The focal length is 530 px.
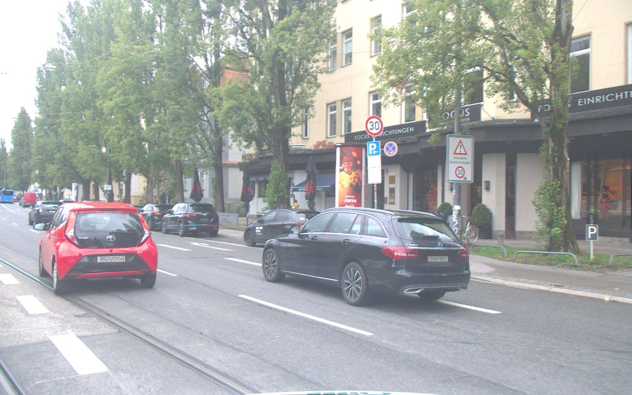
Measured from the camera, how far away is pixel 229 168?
54767 mm

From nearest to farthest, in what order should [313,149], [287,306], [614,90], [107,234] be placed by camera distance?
[287,306] → [107,234] → [614,90] → [313,149]

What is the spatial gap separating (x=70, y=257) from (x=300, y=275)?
12.6 ft

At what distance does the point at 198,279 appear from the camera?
1066 centimetres

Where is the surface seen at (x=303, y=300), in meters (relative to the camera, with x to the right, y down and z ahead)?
(-0.29, 1.62, 8.53)

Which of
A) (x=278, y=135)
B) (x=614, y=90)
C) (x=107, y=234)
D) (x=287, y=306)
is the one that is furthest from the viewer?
(x=278, y=135)

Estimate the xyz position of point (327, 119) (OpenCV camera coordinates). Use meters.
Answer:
(0.41, -4.89, 36.73)

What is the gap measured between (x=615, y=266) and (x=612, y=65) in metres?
9.89

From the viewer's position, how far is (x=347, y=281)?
853cm

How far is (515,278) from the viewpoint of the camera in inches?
467

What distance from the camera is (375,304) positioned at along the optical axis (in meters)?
7.70

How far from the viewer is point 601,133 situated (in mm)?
19119

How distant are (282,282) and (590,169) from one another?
76.1ft

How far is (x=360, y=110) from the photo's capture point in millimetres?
33457

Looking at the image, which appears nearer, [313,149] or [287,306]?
[287,306]

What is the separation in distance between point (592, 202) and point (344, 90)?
1646 cm

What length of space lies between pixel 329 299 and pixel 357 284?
865 mm

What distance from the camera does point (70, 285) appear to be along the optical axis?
8.17m

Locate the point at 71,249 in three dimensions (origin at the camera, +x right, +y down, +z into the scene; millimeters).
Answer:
(-3826, 803, 8131)

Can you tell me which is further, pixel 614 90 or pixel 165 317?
pixel 614 90

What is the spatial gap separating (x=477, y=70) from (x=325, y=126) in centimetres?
2105

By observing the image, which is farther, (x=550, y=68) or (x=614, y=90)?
(x=614, y=90)

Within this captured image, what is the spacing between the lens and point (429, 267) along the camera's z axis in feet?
23.7
